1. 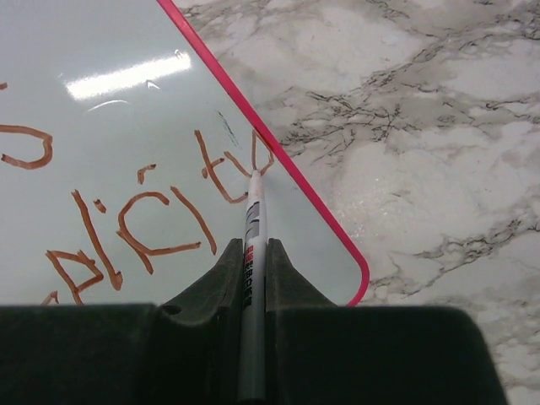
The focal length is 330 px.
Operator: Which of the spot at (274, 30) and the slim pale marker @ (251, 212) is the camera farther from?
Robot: As for the spot at (274, 30) and the slim pale marker @ (251, 212), the farther away is the spot at (274, 30).
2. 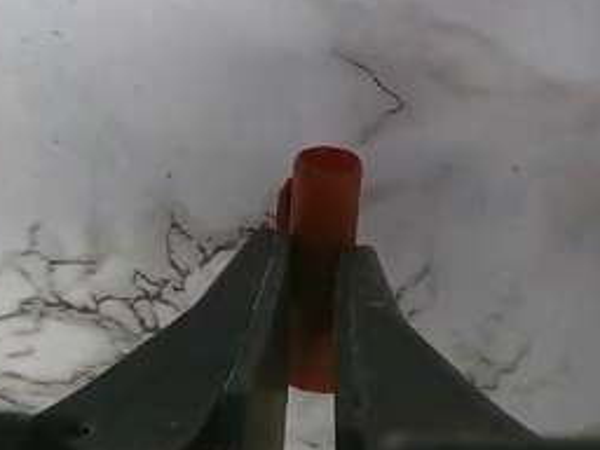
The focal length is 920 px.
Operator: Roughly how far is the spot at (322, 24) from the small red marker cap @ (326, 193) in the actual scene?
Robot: The estimated distance from the small red marker cap @ (326, 193) to the spot at (322, 24) is 3.7 centimeters.
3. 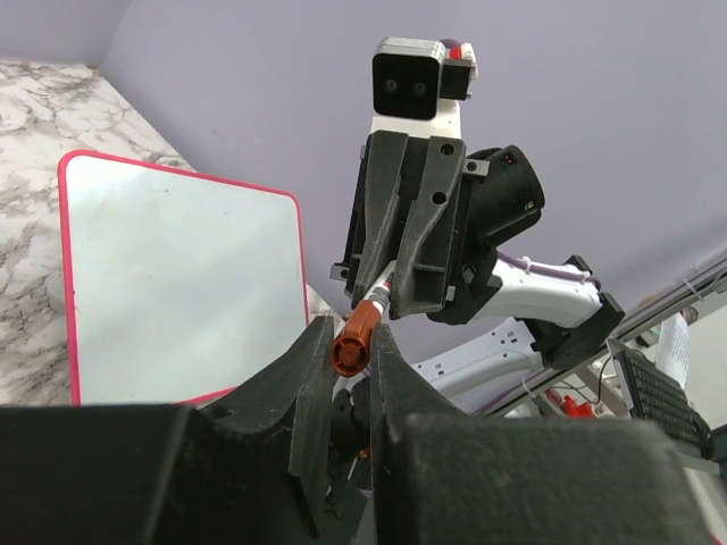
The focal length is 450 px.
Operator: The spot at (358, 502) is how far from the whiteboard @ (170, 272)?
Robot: In the real scene, the whiteboard @ (170, 272) and the spot at (358, 502) are separated by 41.2 centimeters, point to point.
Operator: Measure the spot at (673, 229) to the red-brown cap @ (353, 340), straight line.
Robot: The segment joining the spot at (673, 229) and the red-brown cap @ (353, 340) has a length of 78.5 centimeters.
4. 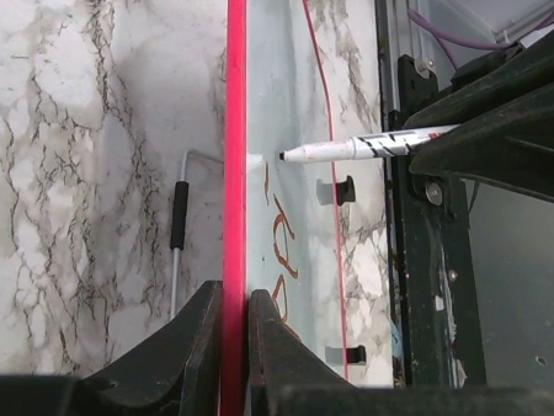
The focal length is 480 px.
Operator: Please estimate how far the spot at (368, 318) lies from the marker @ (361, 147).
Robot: Going straight from the spot at (368, 318) to the marker @ (361, 147) covers 28.5 centimeters.
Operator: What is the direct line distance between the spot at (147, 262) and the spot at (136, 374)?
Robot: distance from the spot at (147, 262) to the spot at (136, 374) is roughly 26.2 centimeters
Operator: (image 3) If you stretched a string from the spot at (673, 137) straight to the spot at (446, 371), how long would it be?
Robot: Between the spot at (673, 137) and the spot at (446, 371), the distance is 50.1 centimeters.
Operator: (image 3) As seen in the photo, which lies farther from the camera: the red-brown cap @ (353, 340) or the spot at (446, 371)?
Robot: Ranking the red-brown cap @ (353, 340) and the spot at (446, 371) by depth, the farther comes out as the spot at (446, 371).
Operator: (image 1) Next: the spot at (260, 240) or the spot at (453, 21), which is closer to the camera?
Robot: Of the spot at (453, 21) and the spot at (260, 240), the one nearer the lens is the spot at (260, 240).
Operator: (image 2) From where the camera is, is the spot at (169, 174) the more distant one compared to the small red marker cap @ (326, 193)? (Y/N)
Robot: Y
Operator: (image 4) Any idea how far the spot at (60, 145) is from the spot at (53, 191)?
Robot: The spot at (60, 145) and the spot at (53, 191) sit about 3.4 centimeters from each other.
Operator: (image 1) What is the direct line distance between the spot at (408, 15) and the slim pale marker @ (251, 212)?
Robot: Measured point to point, the spot at (408, 15) and the slim pale marker @ (251, 212) are 24.8 centimeters apart.
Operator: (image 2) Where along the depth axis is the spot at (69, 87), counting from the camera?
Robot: The distance between the lens and the spot at (69, 87) is 15.9 centimeters.
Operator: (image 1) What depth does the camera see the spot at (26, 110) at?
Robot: The camera is separated from the spot at (26, 110) by 15.4 centimeters.
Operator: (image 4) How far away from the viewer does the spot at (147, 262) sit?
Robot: The spot at (147, 262) sits 33.0 centimeters from the camera.
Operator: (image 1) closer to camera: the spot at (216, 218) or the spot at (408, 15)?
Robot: Comparing how far the spot at (216, 218) and the spot at (408, 15) are from the camera, the nearer is the spot at (216, 218).
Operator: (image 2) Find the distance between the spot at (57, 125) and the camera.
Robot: The distance from the camera to the spot at (57, 125) is 16.2 centimeters.
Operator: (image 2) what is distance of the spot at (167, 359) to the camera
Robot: The spot at (167, 359) lies at roughly 9.5 centimeters from the camera.
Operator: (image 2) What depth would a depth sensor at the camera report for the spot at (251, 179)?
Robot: The spot at (251, 179) is at a depth of 17.2 centimeters.
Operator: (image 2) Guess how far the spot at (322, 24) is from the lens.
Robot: The spot at (322, 24) has a depth from the camera of 16.2 centimeters.
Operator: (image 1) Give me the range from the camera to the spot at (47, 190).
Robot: The distance from the camera to the spot at (47, 190) is 16.5 centimeters.
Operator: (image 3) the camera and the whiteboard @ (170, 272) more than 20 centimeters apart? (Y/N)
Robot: Y
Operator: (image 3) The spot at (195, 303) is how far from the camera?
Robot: The depth of the spot at (195, 303) is 53.5 centimeters.
